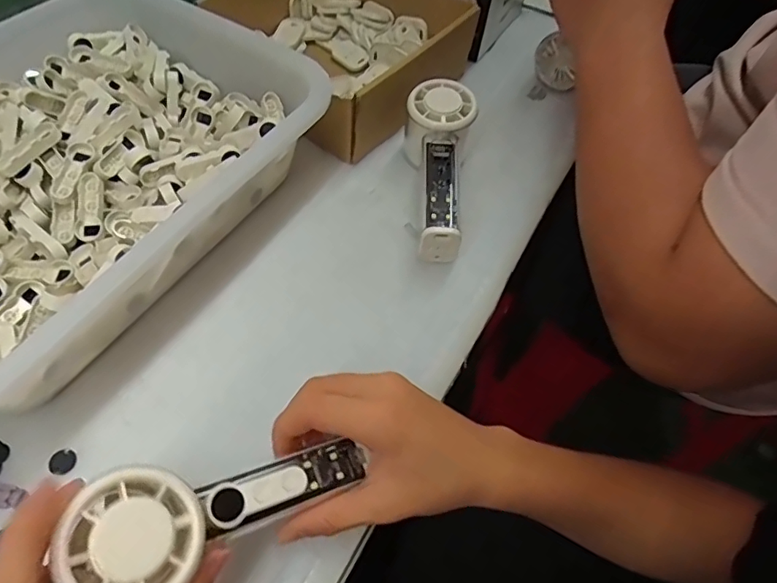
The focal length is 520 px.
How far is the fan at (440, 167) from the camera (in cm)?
42.3
